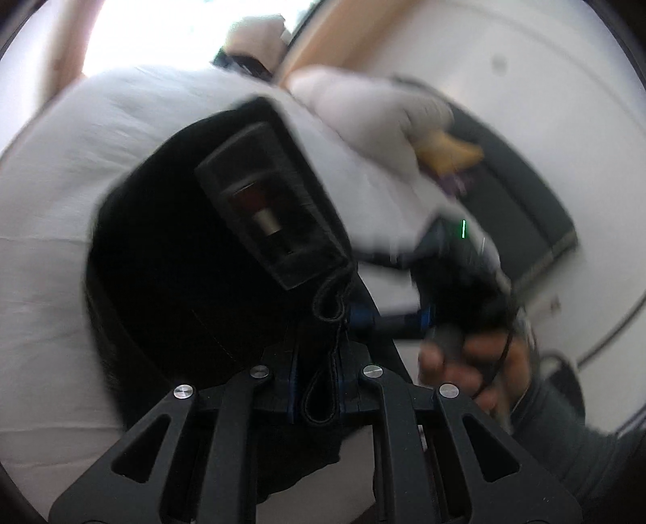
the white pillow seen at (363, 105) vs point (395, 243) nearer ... point (395, 243)
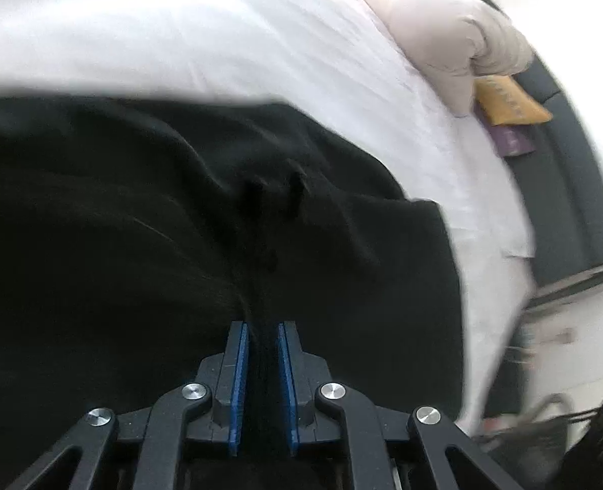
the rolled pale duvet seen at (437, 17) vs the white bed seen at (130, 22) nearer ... the white bed
